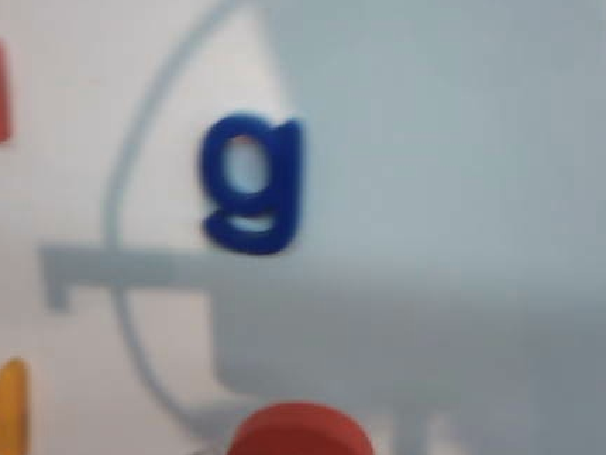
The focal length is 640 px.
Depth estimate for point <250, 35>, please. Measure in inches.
5.5
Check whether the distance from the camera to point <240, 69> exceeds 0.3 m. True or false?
false
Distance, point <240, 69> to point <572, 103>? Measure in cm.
7.2
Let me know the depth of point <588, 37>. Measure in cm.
12.8
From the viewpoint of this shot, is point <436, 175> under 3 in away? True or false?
false
